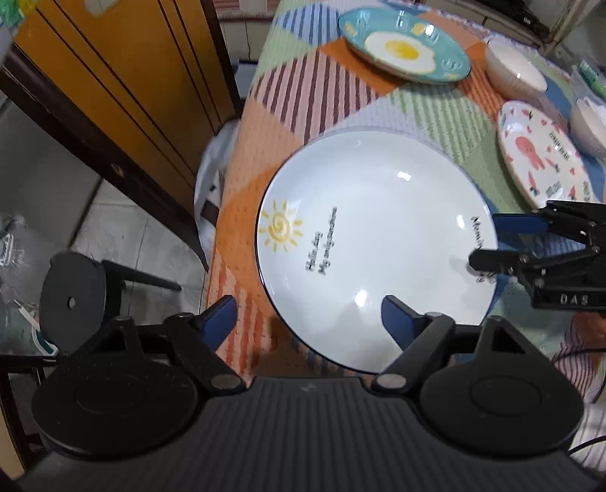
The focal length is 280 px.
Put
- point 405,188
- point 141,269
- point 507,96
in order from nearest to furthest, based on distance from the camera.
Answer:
point 405,188 → point 507,96 → point 141,269

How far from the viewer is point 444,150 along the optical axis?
27.5cm

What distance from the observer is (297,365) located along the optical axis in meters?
0.20

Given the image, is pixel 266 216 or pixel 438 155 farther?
pixel 438 155

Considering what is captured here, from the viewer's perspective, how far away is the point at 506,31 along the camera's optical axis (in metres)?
0.86

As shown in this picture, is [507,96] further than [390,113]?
Yes

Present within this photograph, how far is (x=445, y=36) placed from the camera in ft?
1.07

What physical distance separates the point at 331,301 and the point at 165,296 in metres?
0.91

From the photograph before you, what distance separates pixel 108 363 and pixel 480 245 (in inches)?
10.27

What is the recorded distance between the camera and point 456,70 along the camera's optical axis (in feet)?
1.01

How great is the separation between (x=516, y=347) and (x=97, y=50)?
1.447 feet

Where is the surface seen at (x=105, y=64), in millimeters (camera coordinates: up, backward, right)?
(215, -238, -254)

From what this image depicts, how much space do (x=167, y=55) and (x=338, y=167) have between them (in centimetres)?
36.2

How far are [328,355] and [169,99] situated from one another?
1.470 ft

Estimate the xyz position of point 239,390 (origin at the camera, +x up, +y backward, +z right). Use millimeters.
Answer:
(-38, -60, -16)

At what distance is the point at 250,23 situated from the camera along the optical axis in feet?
3.49

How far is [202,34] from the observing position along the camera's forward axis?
401 millimetres

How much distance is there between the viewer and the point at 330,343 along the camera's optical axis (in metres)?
0.18

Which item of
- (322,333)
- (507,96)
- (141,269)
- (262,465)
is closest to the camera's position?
(262,465)

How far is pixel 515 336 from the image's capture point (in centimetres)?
6.8

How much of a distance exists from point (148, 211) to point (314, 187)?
0.986ft

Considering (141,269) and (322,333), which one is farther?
(141,269)

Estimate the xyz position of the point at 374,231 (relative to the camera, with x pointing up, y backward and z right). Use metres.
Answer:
(0.002, -0.231, 0.056)
